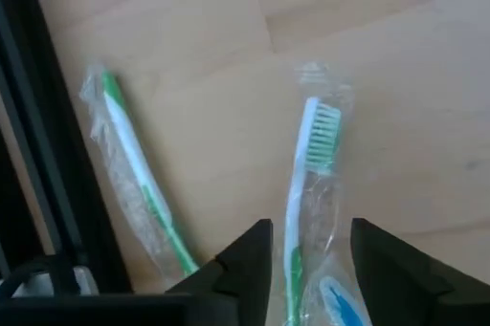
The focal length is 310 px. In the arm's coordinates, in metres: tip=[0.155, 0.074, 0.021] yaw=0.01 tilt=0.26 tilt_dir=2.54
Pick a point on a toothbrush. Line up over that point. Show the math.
Toothbrush: at (113, 98)
Going straight down, the gripper lands at: (318, 204)
Gap right in the picture ≈ -0.101 m
Gap up in the picture ≈ 0.048 m
Picture right, in the arm's axes = (cos(yaw), sin(yaw)) = (cos(0.01), sin(0.01)) = (1.000, 0.010)
Picture up, in the arm's axes = (-sin(yaw), cos(yaw)) = (-0.010, 1.000)
Move = gap right * picture right + gap up * picture up = -0.101 * (1.000, 0.010) + 0.048 * (-0.010, 1.000) = (-0.101, 0.047) m
Target = tip + move = (0.155, 0.074) + (-0.101, 0.047) = (0.054, 0.121) m
Distance to move = sqrt((-0.101)^2 + 0.047^2) = 0.111 m
Lined up before moving (within 0.02 m)? 0.111 >= 0.02, so no
